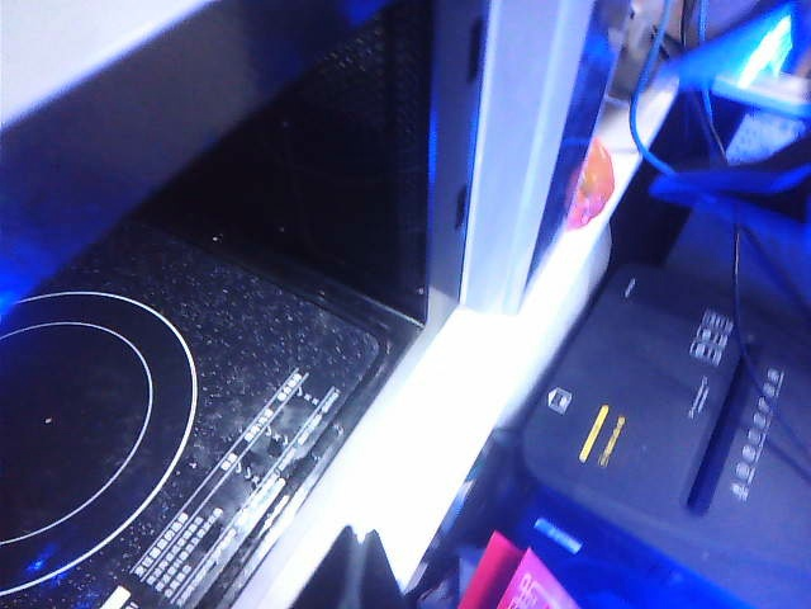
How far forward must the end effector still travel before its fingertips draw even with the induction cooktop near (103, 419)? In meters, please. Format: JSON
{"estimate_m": 0.144}

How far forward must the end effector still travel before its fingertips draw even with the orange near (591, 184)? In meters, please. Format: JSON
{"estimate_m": 0.320}

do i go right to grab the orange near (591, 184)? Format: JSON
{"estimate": true}

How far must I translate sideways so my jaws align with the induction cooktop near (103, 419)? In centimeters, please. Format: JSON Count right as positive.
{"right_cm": -13.8}

